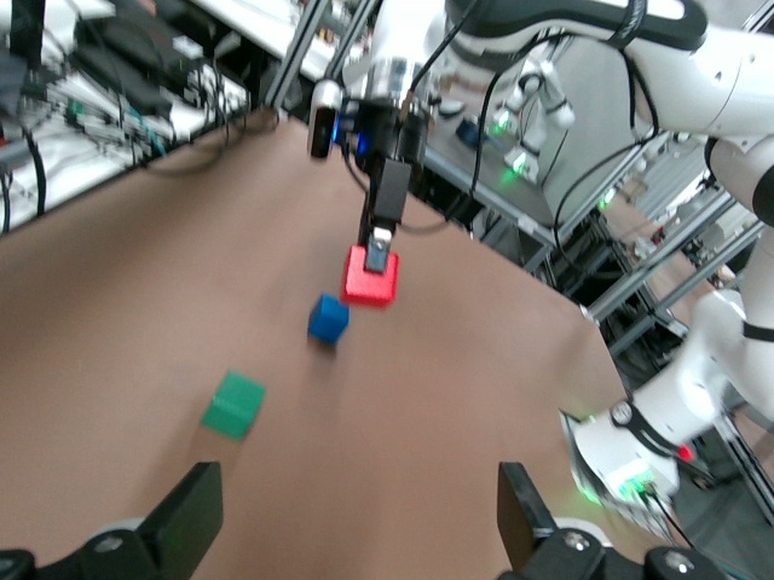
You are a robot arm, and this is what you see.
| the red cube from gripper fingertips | 13.4 inches |
